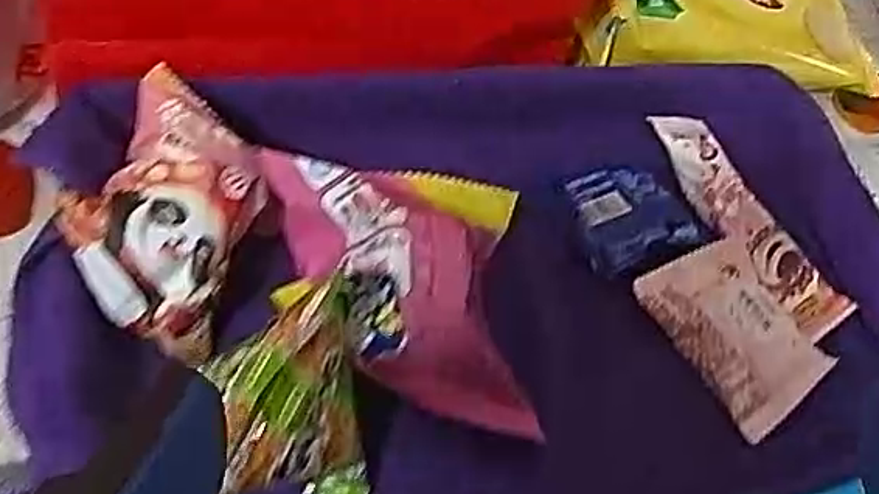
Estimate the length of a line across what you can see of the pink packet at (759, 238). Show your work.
Real size: about 12.2 cm
Edges: (659, 117), (833, 328)
Size in pixels = sqrt((833 - 659)^2 + (328 - 117)^2) = 273 px
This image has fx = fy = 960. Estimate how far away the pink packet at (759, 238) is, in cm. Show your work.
Depth = focal length * real size / size in pixels = 960 * 12.2 / 273 = 42.9 cm
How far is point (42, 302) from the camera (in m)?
0.27
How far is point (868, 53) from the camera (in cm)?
52.0
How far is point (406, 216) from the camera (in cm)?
28.8
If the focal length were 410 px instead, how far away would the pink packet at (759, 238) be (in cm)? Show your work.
Depth = focal length * real size / size in pixels = 410 * 12.2 / 273 = 18.3 cm
